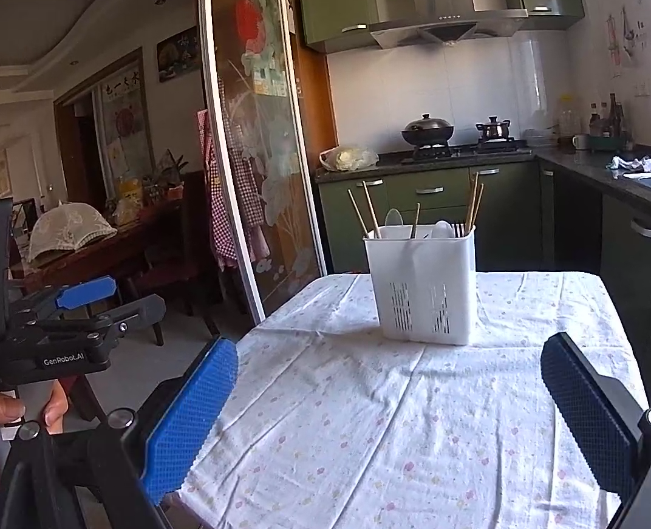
**Distance from camera: which is greater, the point at (447, 256) or the point at (526, 151)?**
the point at (526, 151)

**farther from camera: the point at (532, 487) or the point at (403, 79)?**
the point at (403, 79)

**Is the point at (419, 466) in excess of 0.21 metres from the lens?**
yep

**Which object has the greater depth, the point at (381, 48) or the point at (249, 249)?**
the point at (381, 48)

